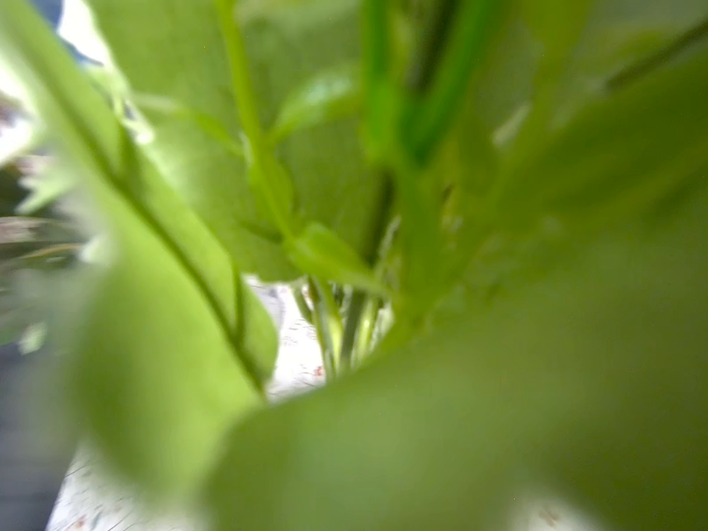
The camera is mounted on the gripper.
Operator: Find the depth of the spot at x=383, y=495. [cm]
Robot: ~6.5 centimetres
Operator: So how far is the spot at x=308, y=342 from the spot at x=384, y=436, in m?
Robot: ~0.352 metres
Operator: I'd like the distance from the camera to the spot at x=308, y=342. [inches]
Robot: ~16.2 inches
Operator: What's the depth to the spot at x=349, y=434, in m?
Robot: ~0.073 metres
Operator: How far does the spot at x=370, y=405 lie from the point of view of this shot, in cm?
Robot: ~7.5 centimetres
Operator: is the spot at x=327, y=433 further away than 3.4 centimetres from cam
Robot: Yes
